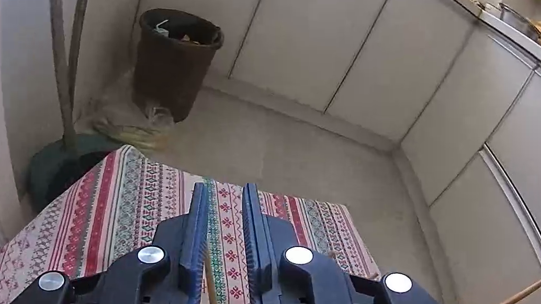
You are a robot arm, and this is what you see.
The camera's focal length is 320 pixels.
**Was the camera aimed too far left to have the striped cloth located at 110,213 centred?**
no

**Does the right side of the frame lie nearer to the dark bin located at 170,66 than the left side does?**
no

**Suppose the robot wants the striped cloth located at 110,213 to leave its view as fast as possible. Should it rotate the camera right or left?**
right

